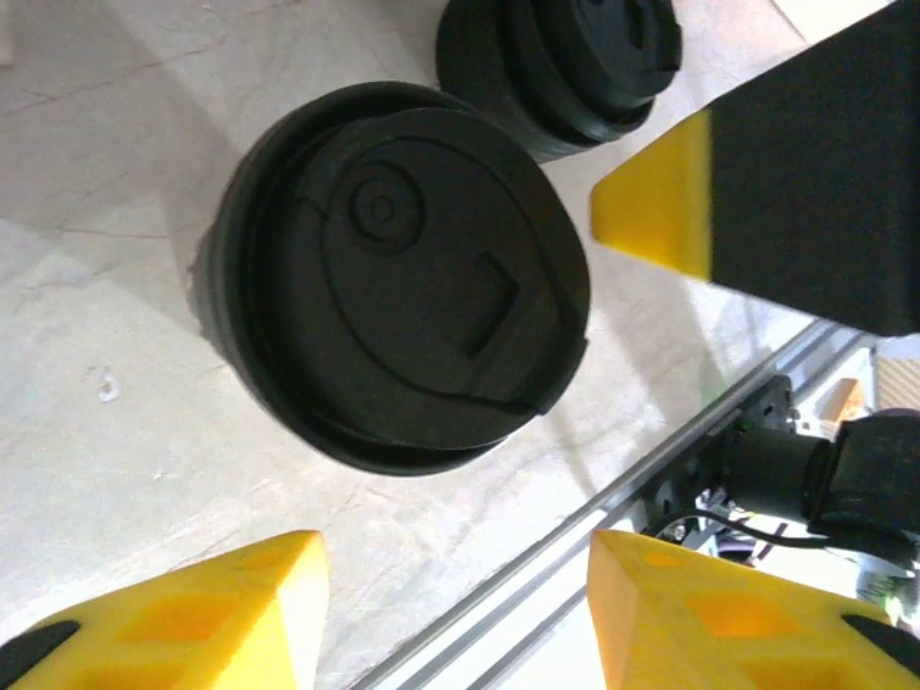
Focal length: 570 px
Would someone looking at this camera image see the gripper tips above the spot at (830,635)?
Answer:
Yes.
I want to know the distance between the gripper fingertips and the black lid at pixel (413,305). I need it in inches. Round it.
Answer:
About 2 inches straight-line.
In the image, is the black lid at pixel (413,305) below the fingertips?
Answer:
No.
